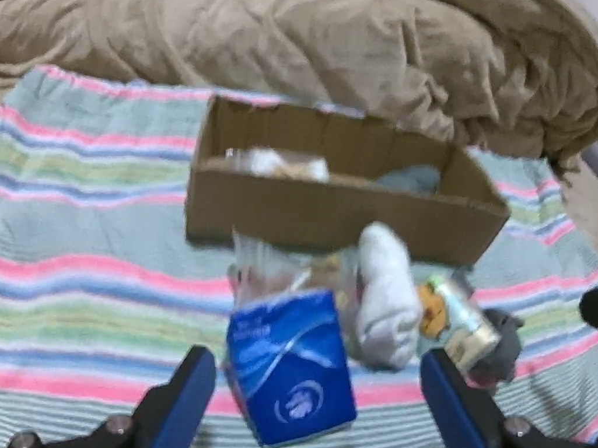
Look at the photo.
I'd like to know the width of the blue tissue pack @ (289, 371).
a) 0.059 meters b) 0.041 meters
a

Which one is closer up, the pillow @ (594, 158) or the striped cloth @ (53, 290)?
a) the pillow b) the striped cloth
b

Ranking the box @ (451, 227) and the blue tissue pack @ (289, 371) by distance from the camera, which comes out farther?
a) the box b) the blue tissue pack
a

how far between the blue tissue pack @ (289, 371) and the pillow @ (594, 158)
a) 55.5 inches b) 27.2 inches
a

